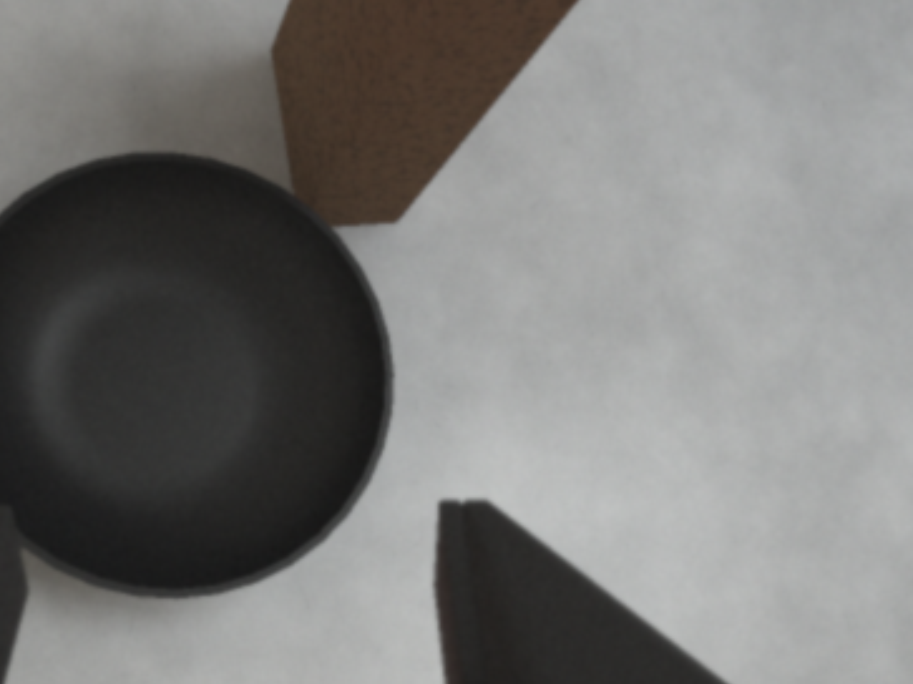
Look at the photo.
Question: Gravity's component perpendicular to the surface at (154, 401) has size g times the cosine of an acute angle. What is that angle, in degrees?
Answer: 0

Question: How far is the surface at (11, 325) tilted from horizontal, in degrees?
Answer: 35

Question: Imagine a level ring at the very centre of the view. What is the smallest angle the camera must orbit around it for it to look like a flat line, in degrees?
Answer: 66

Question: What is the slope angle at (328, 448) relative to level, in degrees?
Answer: 41

